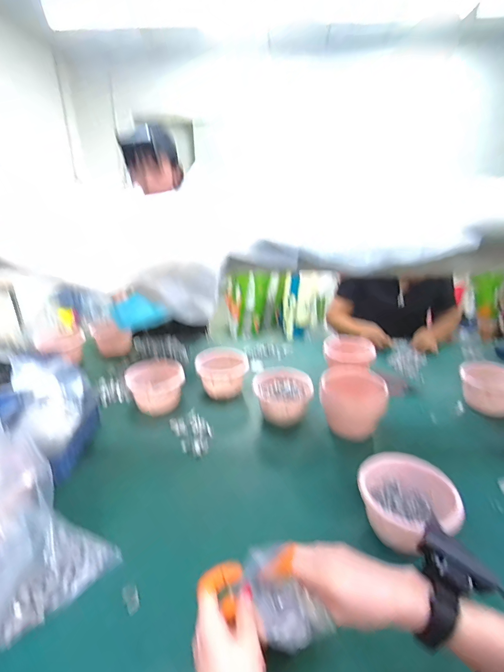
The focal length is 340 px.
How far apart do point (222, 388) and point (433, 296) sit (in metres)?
1.08

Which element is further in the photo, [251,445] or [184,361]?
[184,361]

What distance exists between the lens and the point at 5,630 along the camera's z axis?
1.407 feet

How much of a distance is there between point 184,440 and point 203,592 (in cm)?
48.0

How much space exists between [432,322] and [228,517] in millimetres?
1411

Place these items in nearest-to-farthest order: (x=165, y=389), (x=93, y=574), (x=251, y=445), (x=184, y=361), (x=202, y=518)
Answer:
(x=93, y=574) < (x=202, y=518) < (x=251, y=445) < (x=165, y=389) < (x=184, y=361)

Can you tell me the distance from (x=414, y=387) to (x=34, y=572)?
1.01 m

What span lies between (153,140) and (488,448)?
119.7 centimetres

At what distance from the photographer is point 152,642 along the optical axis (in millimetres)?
476

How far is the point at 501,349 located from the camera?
4.315ft

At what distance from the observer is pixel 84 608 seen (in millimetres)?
477

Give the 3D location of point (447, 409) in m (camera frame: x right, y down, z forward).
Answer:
(0.544, 0.205, 0.946)

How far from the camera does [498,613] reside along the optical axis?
332mm

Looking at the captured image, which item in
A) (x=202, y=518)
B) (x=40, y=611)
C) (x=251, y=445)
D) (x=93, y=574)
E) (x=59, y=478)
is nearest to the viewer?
(x=40, y=611)

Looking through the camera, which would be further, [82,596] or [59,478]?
[59,478]

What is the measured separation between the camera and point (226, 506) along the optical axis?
61.3cm

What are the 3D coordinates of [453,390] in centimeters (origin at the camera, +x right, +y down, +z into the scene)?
(60.2, 16.2, 101.8)

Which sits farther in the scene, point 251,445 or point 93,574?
point 251,445

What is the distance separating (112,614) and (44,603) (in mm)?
92

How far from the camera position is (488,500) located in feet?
2.15

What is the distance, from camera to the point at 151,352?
1.22 m

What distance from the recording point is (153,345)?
48.65 inches

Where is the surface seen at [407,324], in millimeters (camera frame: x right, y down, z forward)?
(779, -59, 1708)
